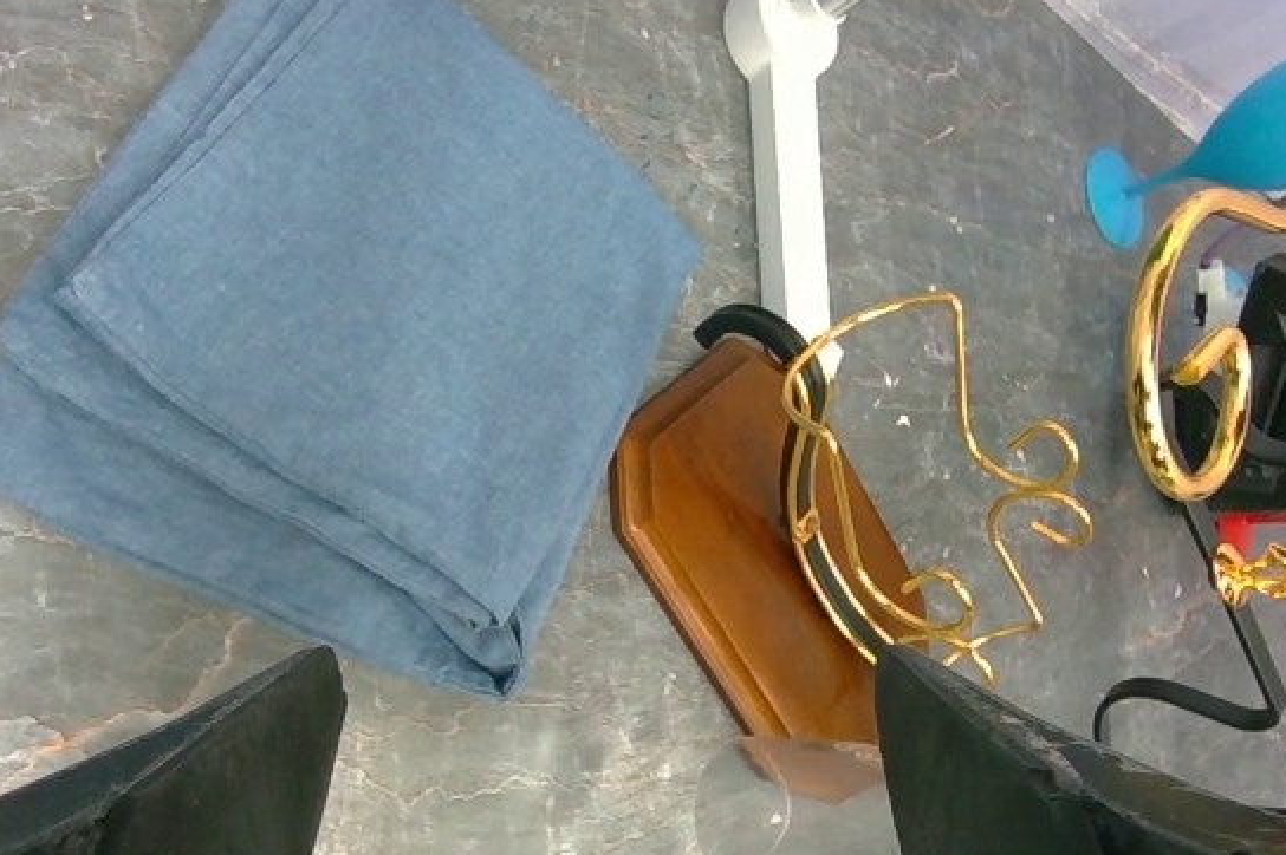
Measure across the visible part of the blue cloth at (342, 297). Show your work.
True size ≈ 20.7 cm
Endpoints: (90, 190), (624, 418)
Size in the image = √((624 − 90)² + (418 − 190)²) = 581 px
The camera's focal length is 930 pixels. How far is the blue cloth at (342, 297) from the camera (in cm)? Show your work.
Distance from the camera = focal length × true size / size in the image = 930 × 20.7 / 581 = 33.1 cm
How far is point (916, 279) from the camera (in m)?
0.538
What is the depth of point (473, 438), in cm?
35.0
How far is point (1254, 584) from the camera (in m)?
0.285
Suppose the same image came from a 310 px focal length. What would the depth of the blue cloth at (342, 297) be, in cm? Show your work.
Distance from the camera = focal length × true size / size in the image = 310 × 20.7 / 581 = 11.0 cm
